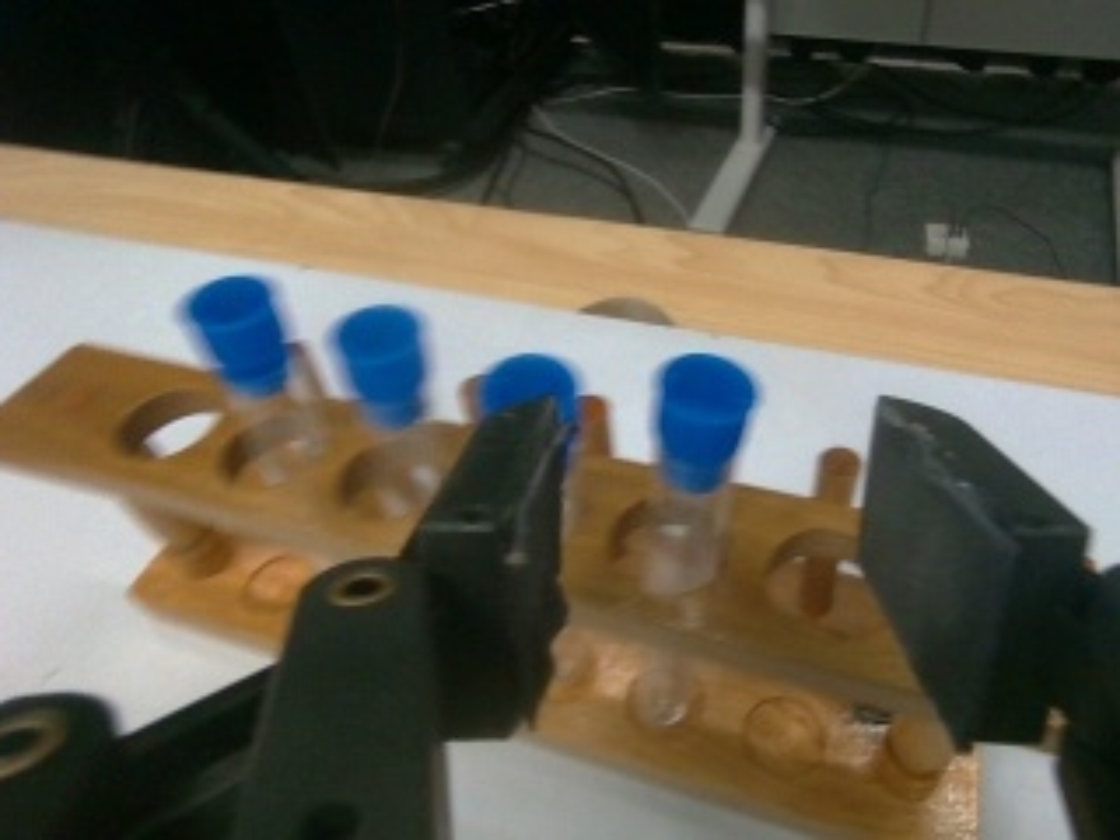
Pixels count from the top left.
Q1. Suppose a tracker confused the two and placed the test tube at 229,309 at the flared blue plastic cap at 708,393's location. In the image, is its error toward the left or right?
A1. right

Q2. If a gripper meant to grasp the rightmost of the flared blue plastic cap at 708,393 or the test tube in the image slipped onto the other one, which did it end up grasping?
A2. the test tube

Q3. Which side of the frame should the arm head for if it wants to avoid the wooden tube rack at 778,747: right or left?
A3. left

